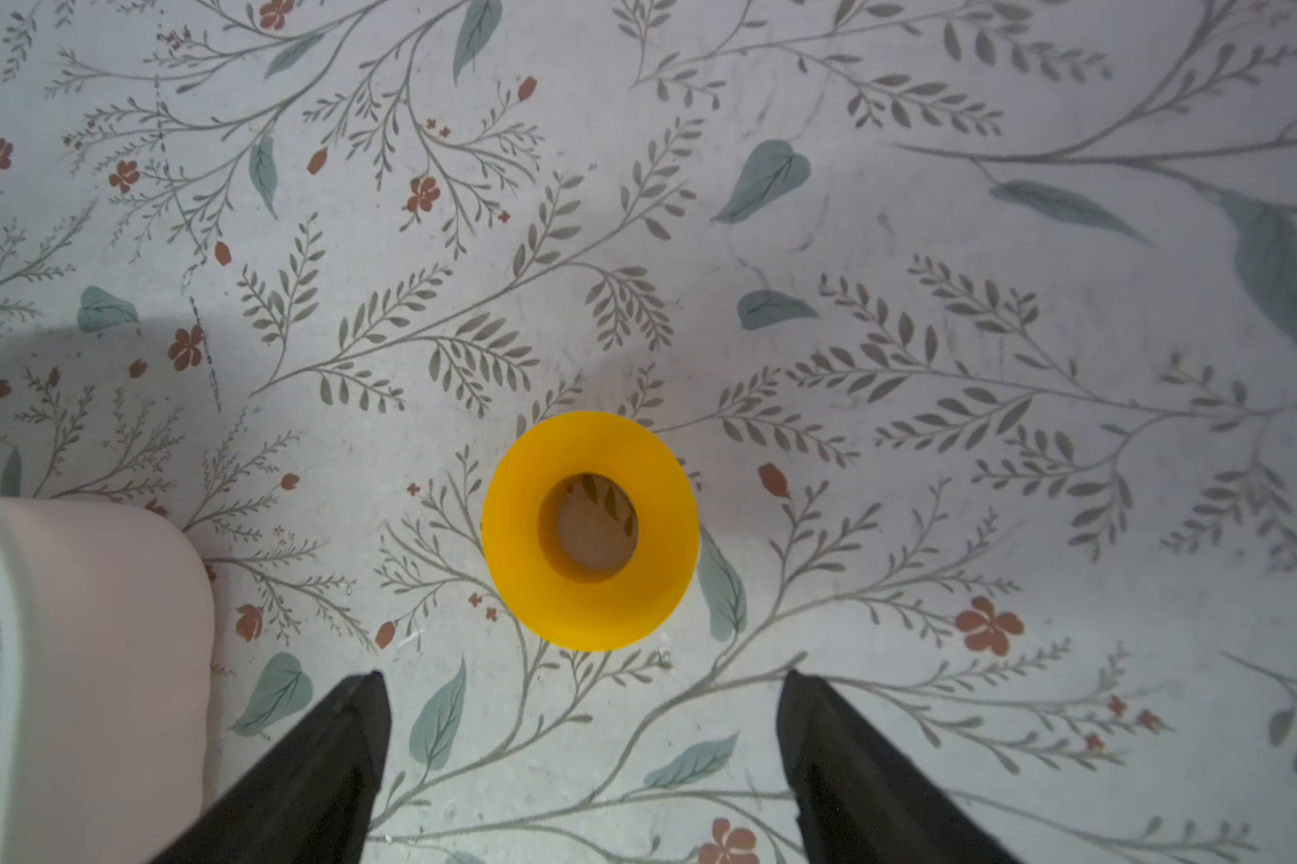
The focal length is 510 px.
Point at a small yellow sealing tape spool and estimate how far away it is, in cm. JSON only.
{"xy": [589, 609], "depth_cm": 13.3}
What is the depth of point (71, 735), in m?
0.13
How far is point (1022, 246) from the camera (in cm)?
14.8
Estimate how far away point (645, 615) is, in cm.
13.1
